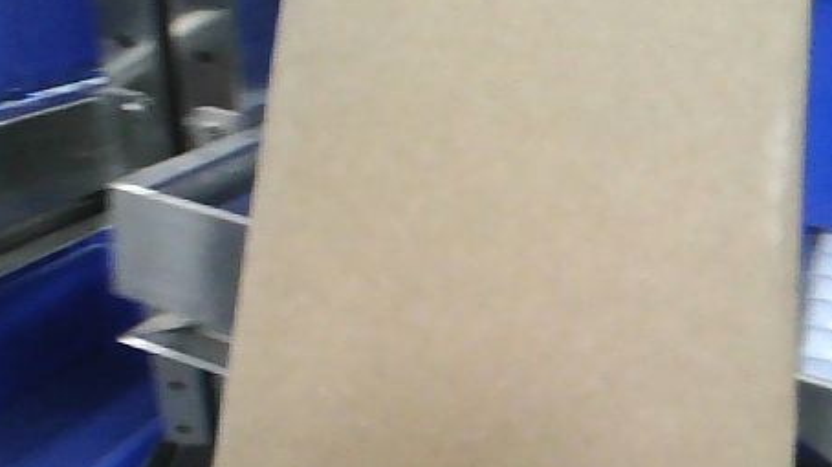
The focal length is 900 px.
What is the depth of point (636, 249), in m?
0.080
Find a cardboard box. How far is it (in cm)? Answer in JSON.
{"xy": [519, 264], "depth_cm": 8.0}
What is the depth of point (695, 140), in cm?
8.1
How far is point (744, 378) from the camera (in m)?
0.079
